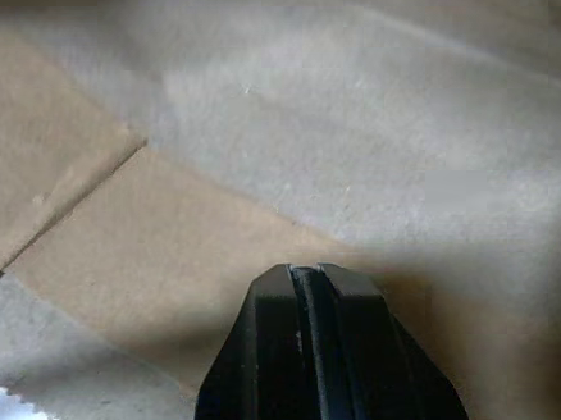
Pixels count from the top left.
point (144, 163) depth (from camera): 0.115m.
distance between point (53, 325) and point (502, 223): 0.095m.
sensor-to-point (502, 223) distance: 0.112m.
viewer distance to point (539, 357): 0.096m.
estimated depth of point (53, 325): 0.092m.
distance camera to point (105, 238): 0.103m.
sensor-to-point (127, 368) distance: 0.090m.
